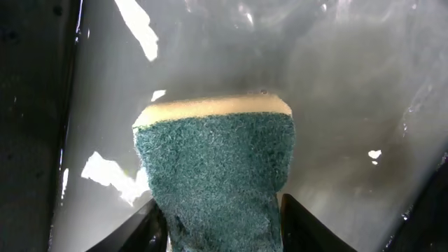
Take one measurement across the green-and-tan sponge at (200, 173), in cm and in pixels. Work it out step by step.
Physical size ≈ 4.6 cm
Edges: (148, 173), (288, 173)
Size in the image = 288 - 148 = 140 px
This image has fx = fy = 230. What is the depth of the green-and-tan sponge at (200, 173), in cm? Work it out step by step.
Depth = focal length × physical size / size in the image = 230 × 4.6 / 140 = 7.6 cm
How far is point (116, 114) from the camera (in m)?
0.101
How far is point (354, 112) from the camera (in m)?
0.103
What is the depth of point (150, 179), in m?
0.075
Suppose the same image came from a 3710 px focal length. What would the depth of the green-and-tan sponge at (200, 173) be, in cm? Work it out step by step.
Depth = focal length × physical size / size in the image = 3710 × 4.6 / 140 = 121.9 cm
